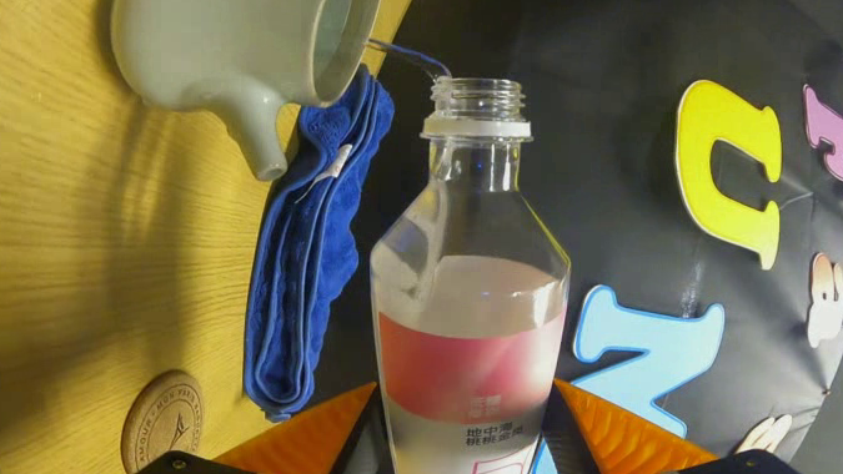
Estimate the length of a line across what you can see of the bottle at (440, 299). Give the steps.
Physical span ≈ 5.3 cm
Edges: (372, 299), (566, 299)
Span in pixels = 566 − 372 = 194 px
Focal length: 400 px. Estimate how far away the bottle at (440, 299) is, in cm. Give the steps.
Distance = focal length × physical span ÷ span in pixels = 400 × 5.3 ÷ 194 = 10.9 cm
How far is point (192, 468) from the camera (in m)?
0.060
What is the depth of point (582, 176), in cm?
54.5
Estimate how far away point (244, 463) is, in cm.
7.4
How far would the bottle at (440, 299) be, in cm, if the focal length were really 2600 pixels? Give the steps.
Distance = focal length × physical span ÷ span in pixels = 2600 × 5.3 ÷ 194 = 71.0 cm
